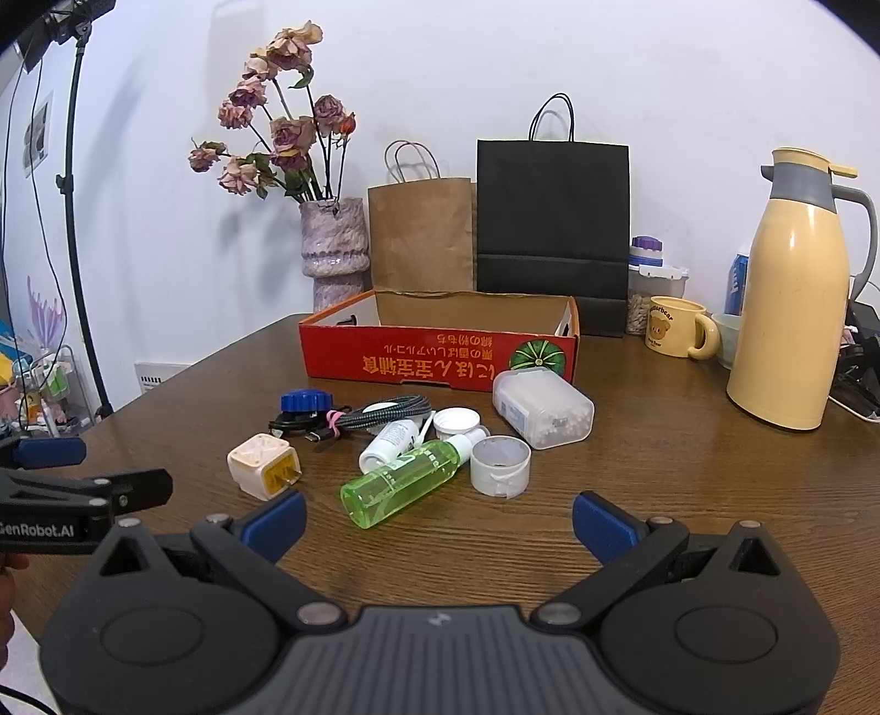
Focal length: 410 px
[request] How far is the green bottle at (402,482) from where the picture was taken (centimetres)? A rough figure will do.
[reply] 27 centimetres or so.
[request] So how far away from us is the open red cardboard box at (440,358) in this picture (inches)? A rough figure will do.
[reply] Estimated at 18 inches.
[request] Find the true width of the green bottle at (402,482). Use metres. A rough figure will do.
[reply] 0.03 metres wide.
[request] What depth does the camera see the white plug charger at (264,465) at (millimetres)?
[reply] Roughly 275 millimetres from the viewpoint.
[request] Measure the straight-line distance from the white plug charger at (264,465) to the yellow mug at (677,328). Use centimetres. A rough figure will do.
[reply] Looks like 57 centimetres.
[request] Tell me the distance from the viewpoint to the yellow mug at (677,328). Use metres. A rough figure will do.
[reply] Roughly 0.54 metres from the viewpoint.
